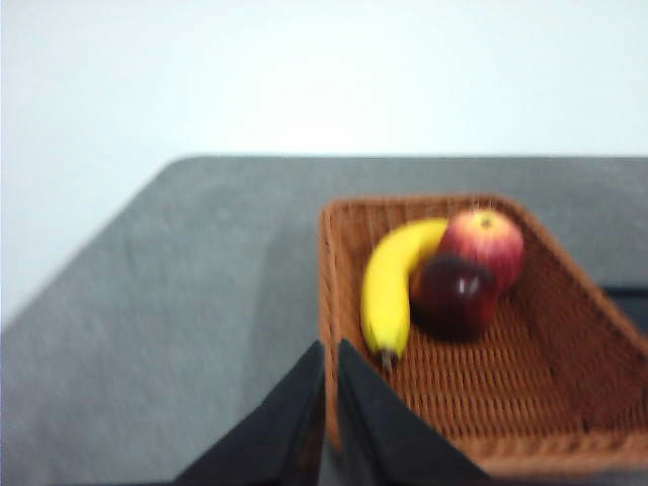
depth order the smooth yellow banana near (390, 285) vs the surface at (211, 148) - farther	the surface at (211, 148)
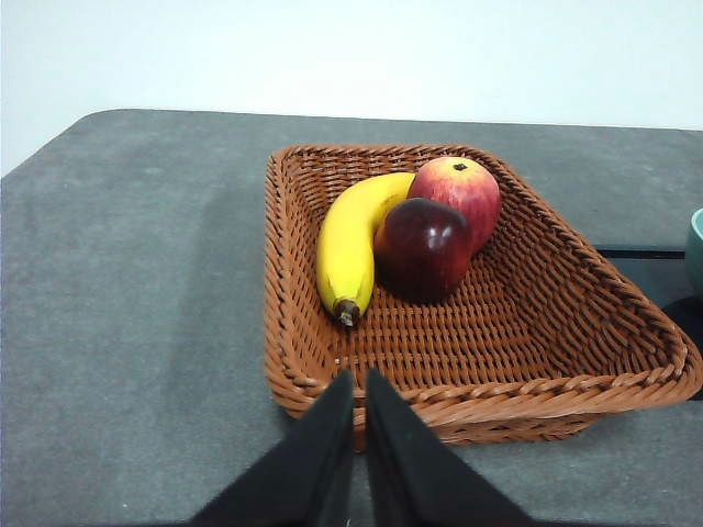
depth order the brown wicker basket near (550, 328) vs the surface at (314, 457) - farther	the brown wicker basket near (550, 328)
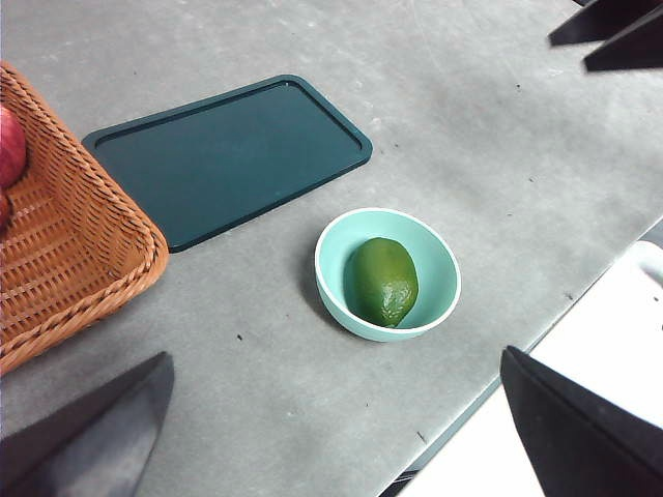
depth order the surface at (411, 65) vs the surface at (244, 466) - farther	the surface at (411, 65)
